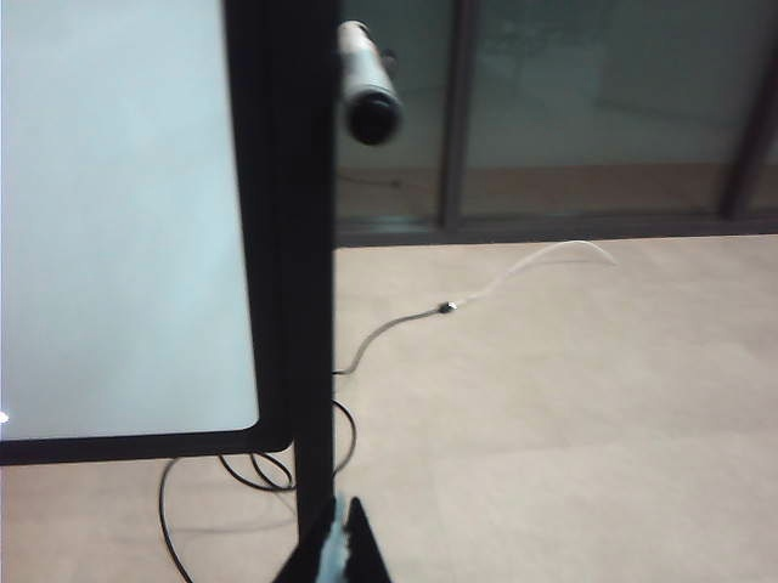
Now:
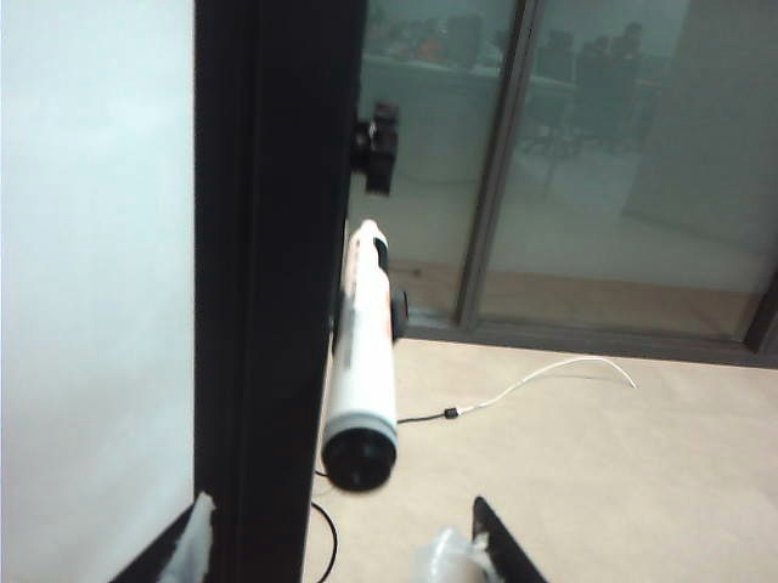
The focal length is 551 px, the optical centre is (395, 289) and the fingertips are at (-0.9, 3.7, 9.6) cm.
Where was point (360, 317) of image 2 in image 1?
[357, 55]
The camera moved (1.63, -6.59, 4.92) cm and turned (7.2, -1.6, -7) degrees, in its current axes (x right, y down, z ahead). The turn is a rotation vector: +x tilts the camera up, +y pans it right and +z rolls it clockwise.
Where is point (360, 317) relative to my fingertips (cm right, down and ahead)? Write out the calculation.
Match in image 1: (357, 55)
Lens distortion: small
Corrected for the turn = (357, 55) rotated by (-7.2, 1.6, 7) degrees = (397, 131)
Parallax in y = 131 - 317 = -186 px
Pixels from centre = 131 - 289 = -158 px
Depth = (focal length · move down - pixels from centre · move ahead) / parallax = (551 · (-6.59) - (-158) · 4.92) / (-186) = (-3631.09 - (-777.36)) / (-186) = -2853.73 / (-186) = 15.3 cm
Right of the camera = (x - centre x) · depth / focal length = (360 - 395) · 15.3 / 551 = -1.0 cm
Down from the camera = (y - centre y) · depth / focal length = (317 - 289) · 15.3 / 551 = 0.8 cm
From the fingertips = (right, down, depth) - fingertips = (-1.0, 0.8, 15.3) - (-0.9, 3.7, 9.6) = (-0.1, -2.9, 5.7) cm
Would closing now pinch that exact spot? no
